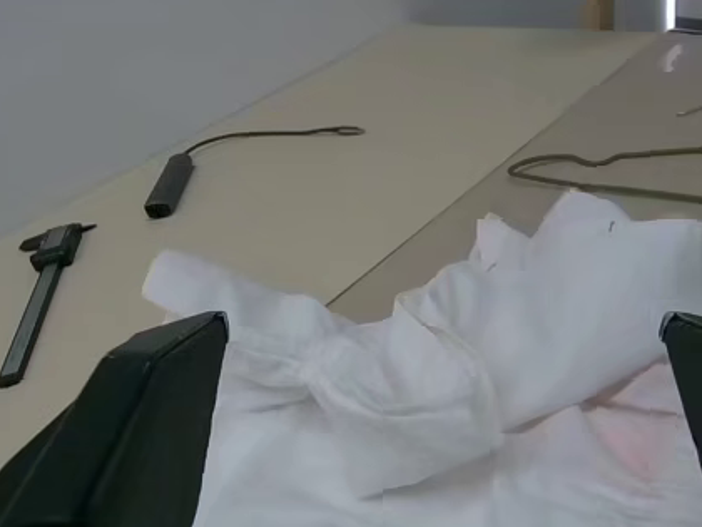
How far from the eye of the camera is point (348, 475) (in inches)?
12.16

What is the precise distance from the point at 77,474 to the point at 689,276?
326 mm

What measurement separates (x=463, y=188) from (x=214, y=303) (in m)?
0.27

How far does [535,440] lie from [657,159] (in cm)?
31.8

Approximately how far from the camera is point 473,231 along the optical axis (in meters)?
0.49

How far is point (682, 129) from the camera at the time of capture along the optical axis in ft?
1.82

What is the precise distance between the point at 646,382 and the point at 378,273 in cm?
20.1

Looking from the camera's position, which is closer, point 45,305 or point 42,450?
point 42,450

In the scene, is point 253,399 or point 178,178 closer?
point 253,399

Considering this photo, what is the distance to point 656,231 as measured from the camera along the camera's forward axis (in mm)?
328

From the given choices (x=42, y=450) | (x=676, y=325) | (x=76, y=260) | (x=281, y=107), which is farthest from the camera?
(x=281, y=107)

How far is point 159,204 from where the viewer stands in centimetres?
61.4

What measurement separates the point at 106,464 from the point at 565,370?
0.29 m

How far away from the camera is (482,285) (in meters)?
0.37

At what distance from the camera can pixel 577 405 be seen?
1.053ft

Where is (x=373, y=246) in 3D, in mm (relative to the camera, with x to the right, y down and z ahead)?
(17, -12, 497)

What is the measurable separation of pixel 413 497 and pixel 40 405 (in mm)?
261

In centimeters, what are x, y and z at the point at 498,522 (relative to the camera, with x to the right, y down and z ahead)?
(6.3, 11.2, 27.6)

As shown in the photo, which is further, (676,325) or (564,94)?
(564,94)

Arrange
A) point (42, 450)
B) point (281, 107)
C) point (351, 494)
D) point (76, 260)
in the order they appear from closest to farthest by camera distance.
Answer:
point (42, 450)
point (351, 494)
point (76, 260)
point (281, 107)

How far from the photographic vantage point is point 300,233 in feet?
1.77

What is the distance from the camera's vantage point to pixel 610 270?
33.2 cm

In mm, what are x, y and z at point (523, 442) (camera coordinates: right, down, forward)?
(82, 85, 305)
